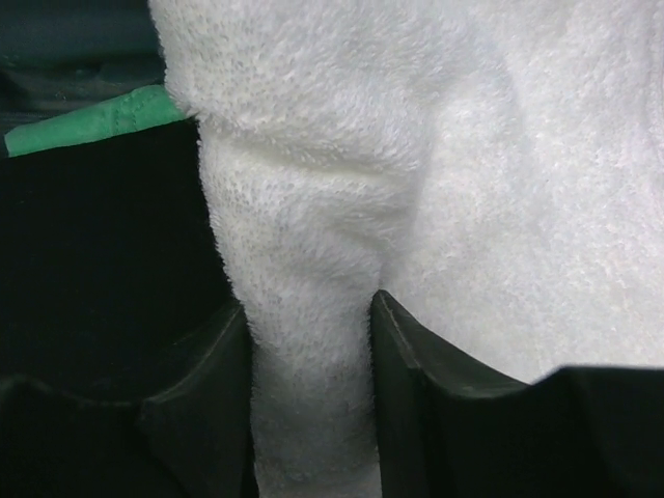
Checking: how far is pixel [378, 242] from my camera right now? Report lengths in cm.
12.3 cm.
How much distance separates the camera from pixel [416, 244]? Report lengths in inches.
5.3 in.
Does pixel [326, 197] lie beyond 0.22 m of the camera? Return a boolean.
False
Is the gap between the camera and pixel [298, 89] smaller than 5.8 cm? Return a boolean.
False
